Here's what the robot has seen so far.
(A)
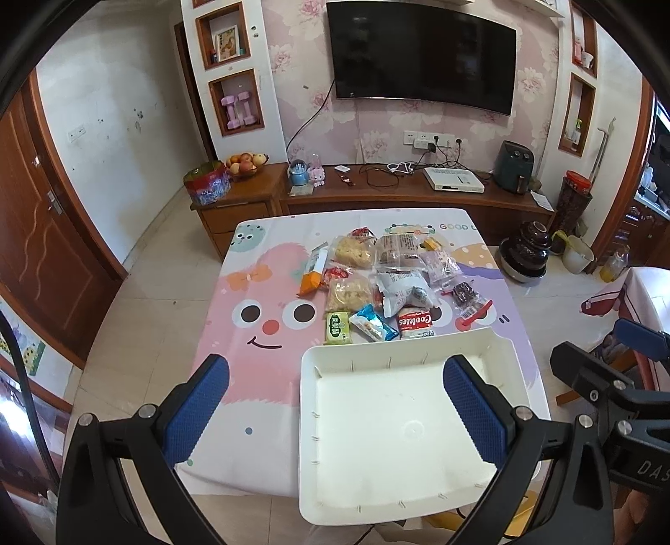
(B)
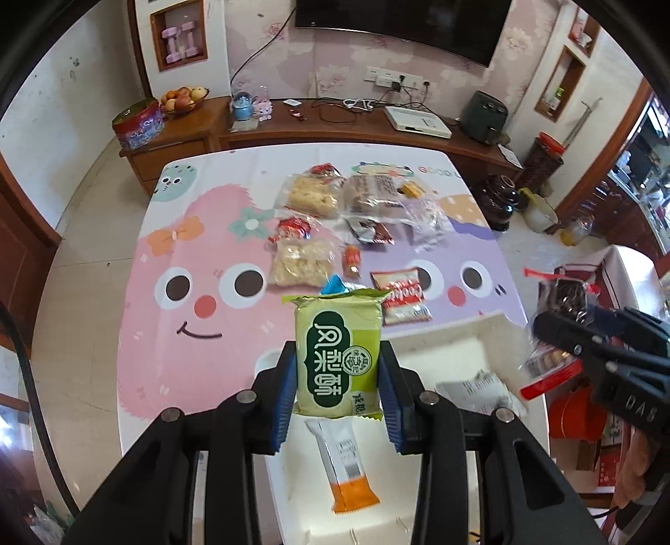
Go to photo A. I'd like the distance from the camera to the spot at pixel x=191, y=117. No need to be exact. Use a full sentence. From the lens, the spot at pixel x=191, y=117 is about 222 cm away.
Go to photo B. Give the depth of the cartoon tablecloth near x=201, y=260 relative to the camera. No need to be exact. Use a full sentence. The distance from the camera to the cartoon tablecloth near x=201, y=260 is 35 cm.
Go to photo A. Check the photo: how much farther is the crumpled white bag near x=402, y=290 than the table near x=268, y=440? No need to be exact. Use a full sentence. The distance from the camera to the crumpled white bag near x=402, y=290 exceeds that to the table near x=268, y=440 by 9 cm.
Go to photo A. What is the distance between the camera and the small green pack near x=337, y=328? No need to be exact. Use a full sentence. Judging by eye, the small green pack near x=337, y=328 is 45 cm from the camera.
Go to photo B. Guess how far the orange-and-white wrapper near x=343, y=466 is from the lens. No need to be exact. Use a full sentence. The picture puts the orange-and-white wrapper near x=343, y=466 at a depth of 23 cm.
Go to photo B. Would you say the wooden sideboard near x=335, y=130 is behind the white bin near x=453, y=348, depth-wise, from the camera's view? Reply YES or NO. YES
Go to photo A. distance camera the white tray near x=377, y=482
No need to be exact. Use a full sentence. Seen from the camera, the white tray near x=377, y=482 lies at a depth of 29 cm.
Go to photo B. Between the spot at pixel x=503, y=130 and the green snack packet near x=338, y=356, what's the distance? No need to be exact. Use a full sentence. Between the spot at pixel x=503, y=130 and the green snack packet near x=338, y=356, the distance is 201 cm.
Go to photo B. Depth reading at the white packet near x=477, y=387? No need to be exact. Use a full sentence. The camera is separated from the white packet near x=477, y=387 by 25 cm.
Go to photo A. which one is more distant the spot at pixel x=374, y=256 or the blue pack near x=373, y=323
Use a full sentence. Of the spot at pixel x=374, y=256 and the blue pack near x=373, y=323, the one farther from the camera is the spot at pixel x=374, y=256.
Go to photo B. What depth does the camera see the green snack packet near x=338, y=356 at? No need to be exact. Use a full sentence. The distance from the camera to the green snack packet near x=338, y=356 comes out to 11 cm.
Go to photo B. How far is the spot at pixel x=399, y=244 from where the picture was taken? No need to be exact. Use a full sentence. Along the camera's viewing axis, the spot at pixel x=399, y=244 is 40 cm out.
